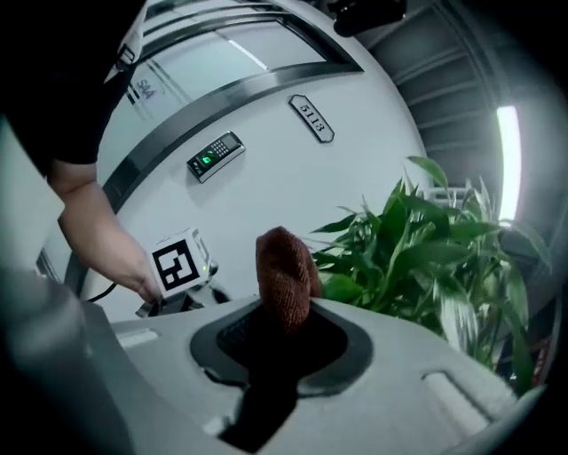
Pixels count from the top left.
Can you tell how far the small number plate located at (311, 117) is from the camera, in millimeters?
Its depth is about 490 mm.
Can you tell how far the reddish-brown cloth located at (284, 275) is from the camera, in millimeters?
Its depth is about 83 mm.
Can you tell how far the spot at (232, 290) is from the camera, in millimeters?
Its depth is about 444 mm.
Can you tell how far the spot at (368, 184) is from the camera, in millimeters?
Its depth is about 634 mm.
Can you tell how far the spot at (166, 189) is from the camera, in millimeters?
Its depth is about 347 mm.
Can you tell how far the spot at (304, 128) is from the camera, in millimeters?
Its depth is about 489 mm.
